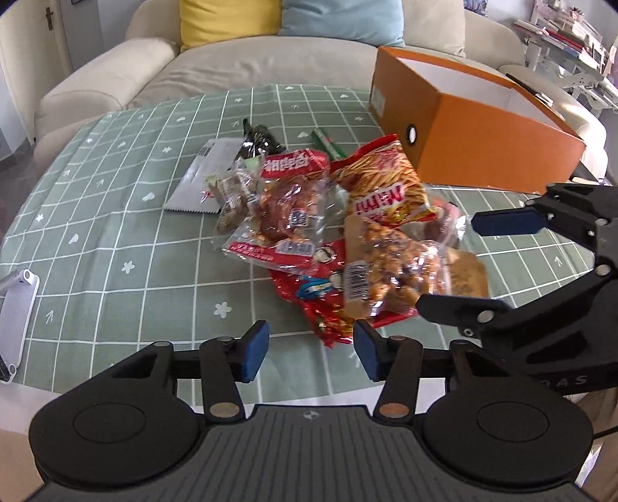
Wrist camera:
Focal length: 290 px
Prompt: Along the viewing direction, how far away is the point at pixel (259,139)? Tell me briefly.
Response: Looks like 11.7 inches.

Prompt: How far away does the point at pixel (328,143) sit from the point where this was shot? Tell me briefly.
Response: The point at pixel (328,143) sits about 12.3 inches away.

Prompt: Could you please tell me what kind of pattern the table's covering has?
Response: A grid of pale lines with small flowers.

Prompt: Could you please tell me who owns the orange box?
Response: I'm afraid I can't tell from the photo who owns it.

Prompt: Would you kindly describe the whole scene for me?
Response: A pile of shiny snack-like packets, many of them red or clear, sits on a table with a green checked covering, next to an open orange box. Black gripper parts fill the bottom of the view, and another black robotic arm reaches in from the right. Behind the table is a light-coloured sofa with cushions on it.

